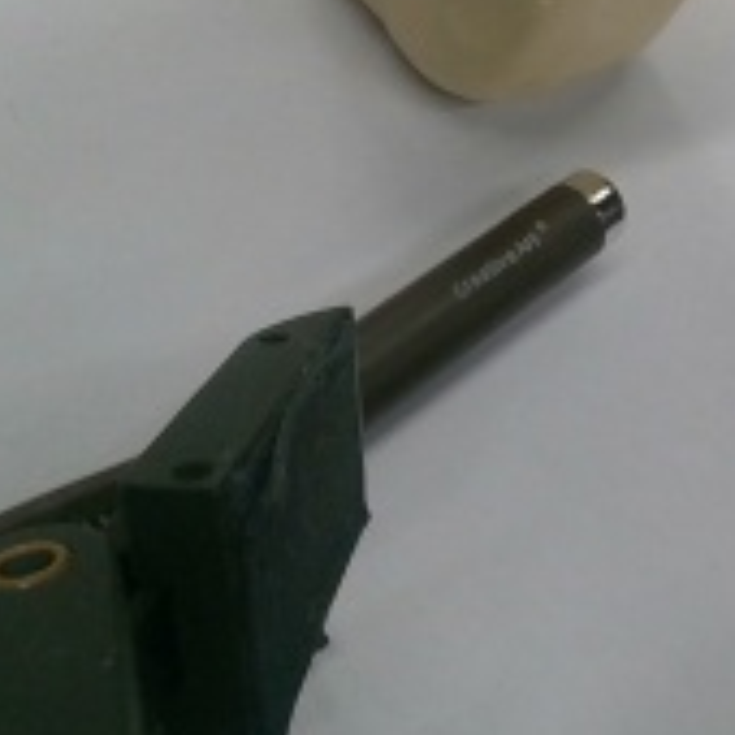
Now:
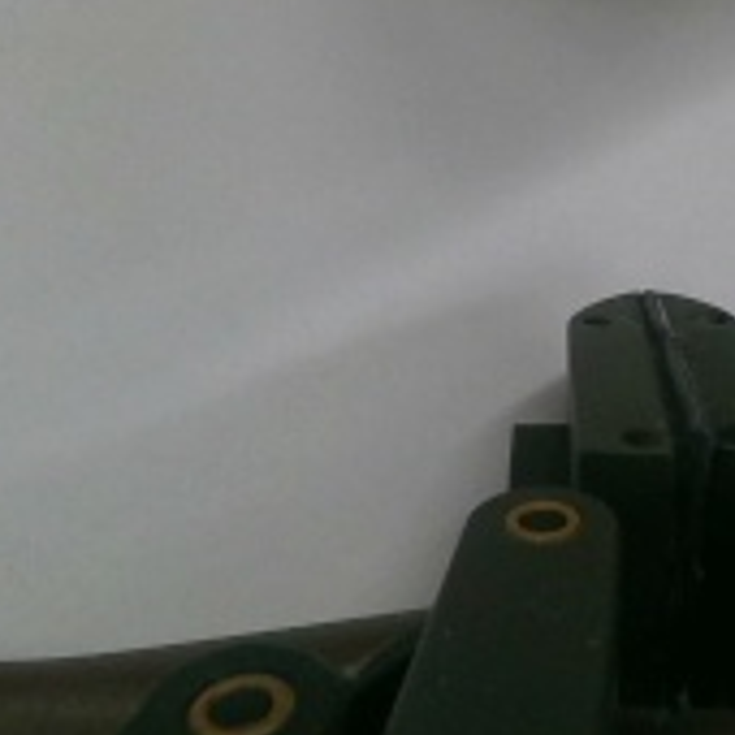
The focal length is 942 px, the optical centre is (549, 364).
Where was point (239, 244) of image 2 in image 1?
[306, 244]
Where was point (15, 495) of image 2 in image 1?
[194, 346]
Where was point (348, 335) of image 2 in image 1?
[358, 293]
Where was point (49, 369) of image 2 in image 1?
[211, 292]
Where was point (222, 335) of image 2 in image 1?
[296, 286]
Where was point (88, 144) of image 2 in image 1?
[233, 189]
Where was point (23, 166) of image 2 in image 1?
[202, 196]
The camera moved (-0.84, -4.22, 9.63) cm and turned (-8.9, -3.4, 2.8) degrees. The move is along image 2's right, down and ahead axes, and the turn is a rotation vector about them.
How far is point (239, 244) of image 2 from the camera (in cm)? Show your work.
In image 1: (306, 244)
Lens distortion: small
Corrected for the turn = (306, 244) rotated by (8.9, 3.4, -2.8) degrees = (349, 105)
Disparity in y = 105 - 244 = -139 px
Pixels from centre = 105 - 364 = -259 px
Depth = (focal length * move down - pixels from centre * move ahead) / disparity = (942 * (-4.22) - (-259) * 9.63) / (-139) = (-3975.24 - (-2494.17)) / (-139) = -1481.07 / (-139) = 10.7 cm
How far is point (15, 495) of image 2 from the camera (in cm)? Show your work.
In image 1: (194, 346)
Lens distortion: small
Corrected for the turn = (194, 346) rotated by (8.9, 3.4, -2.8) degrees = (248, 216)
Disparity in y = 216 - 495 = -279 px
Pixels from centre = 216 - 364 = -148 px
Depth = (focal length * move down - pixels from centre * move ahead) / disparity = (942 * (-4.22) - (-148) * 9.63) / (-279) = (-3975.24 - (-1425.24)) / (-279) = -2550 / (-279) = 9.1 cm
